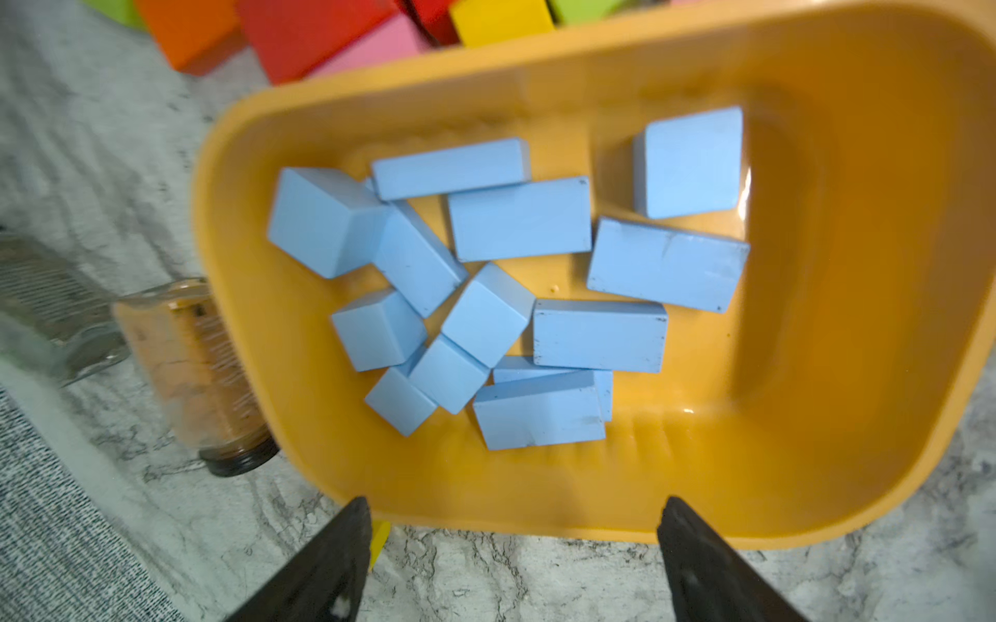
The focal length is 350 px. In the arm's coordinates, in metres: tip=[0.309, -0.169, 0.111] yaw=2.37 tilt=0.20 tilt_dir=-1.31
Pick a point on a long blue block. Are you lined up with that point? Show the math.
Long blue block: pixel (586, 333)
Where the gripper would land: (537, 363)
Error right in the picture ≈ 0.021 m
Error up in the picture ≈ 0.017 m
Picture right, in the arm's axes = (cos(yaw), sin(yaw)) = (cos(2.37), sin(2.37)) = (-0.717, 0.697)
Picture up, in the arm's axes = (-sin(yaw), cos(yaw)) = (-0.697, -0.717)
Move = error right * picture right + error up * picture up = 0.021 * (-0.717, 0.697) + 0.017 * (-0.697, -0.717) = (-0.027, 0.002) m
New position = tip + move = (0.309, -0.169) + (-0.027, 0.002) = (0.282, -0.167) m
Distance to move = sqrt((-0.027)^2 + 0.002^2) = 0.027 m
Lined up (within 0.02 m)? 0.027 >= 0.02, so no
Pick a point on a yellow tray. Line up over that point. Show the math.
Yellow tray: pixel (793, 420)
Where the gripper would land: (537, 363)
Error right in the picture ≈ 0.115 m
Error up in the picture ≈ -0.015 m
Picture right, in the arm's axes = (cos(yaw), sin(yaw)) = (cos(2.37), sin(2.37)) = (-0.717, 0.697)
Picture up, in the arm's axes = (-sin(yaw), cos(yaw)) = (-0.697, -0.717)
Move = error right * picture right + error up * picture up = 0.115 * (-0.717, 0.697) + (-0.015) * (-0.697, -0.717) = (-0.072, 0.091) m
New position = tip + move = (0.309, -0.169) + (-0.072, 0.091) = (0.237, -0.078) m
Distance to move = sqrt((-0.072)^2 + 0.091^2) = 0.116 m
Lined up before moving (within 0.02 m)? 0.116 >= 0.02, so no
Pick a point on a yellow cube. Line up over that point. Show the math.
Yellow cube: pixel (485, 20)
Where the gripper would land: (537, 363)
Error right in the picture ≈ -0.019 m
Error up in the picture ≈ 0.125 m
Picture right, in the arm's axes = (cos(yaw), sin(yaw)) = (cos(2.37), sin(2.37)) = (-0.717, 0.697)
Picture up, in the arm's axes = (-sin(yaw), cos(yaw)) = (-0.697, -0.717)
Move = error right * picture right + error up * picture up = -0.019 * (-0.717, 0.697) + 0.125 * (-0.697, -0.717) = (-0.074, -0.103) m
New position = tip + move = (0.309, -0.169) + (-0.074, -0.103) = (0.235, -0.272) m
Distance to move = sqrt((-0.074)^2 + (-0.103)^2) = 0.127 m
Lined up before moving (within 0.02 m)? 0.127 >= 0.02, so no
